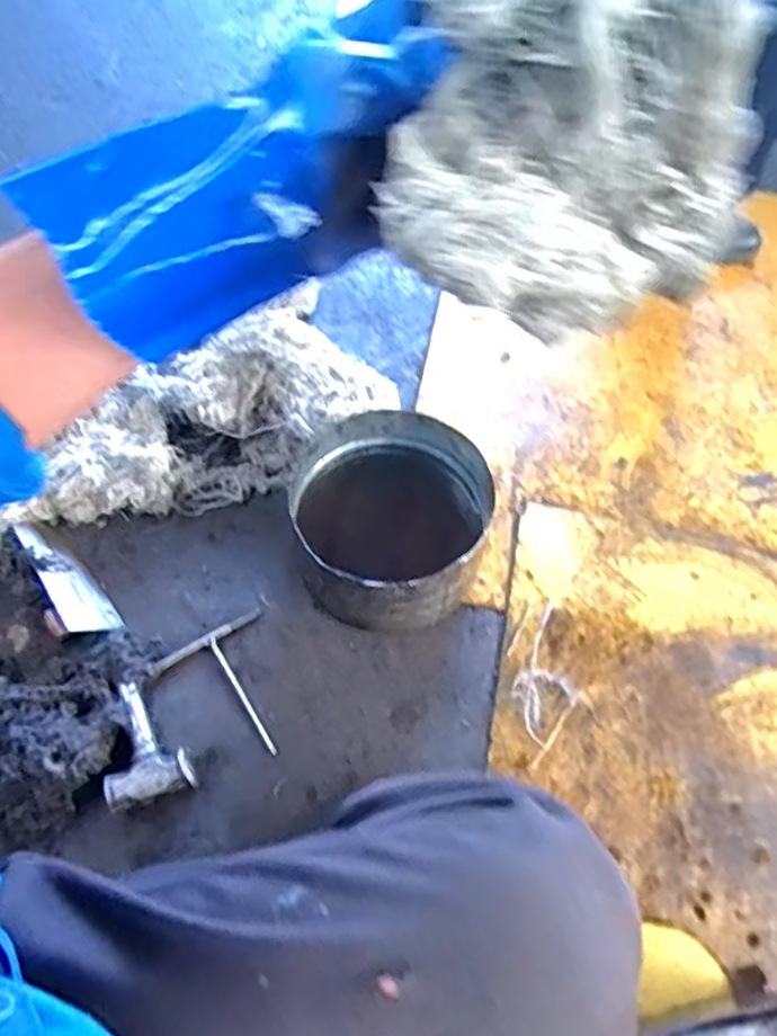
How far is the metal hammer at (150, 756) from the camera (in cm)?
82.2
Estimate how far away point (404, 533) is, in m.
0.842
